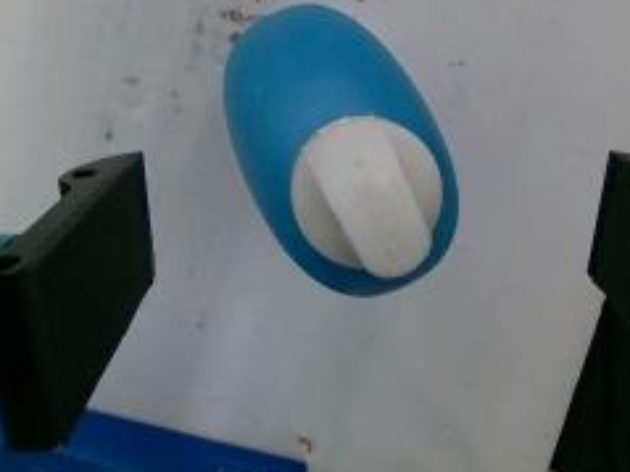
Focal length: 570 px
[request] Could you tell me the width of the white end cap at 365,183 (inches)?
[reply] 1.3in
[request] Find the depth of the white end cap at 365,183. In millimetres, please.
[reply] 115mm
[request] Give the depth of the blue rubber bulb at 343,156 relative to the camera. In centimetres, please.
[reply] 11.8cm
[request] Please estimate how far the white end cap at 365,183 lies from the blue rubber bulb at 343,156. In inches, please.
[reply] 0.3in
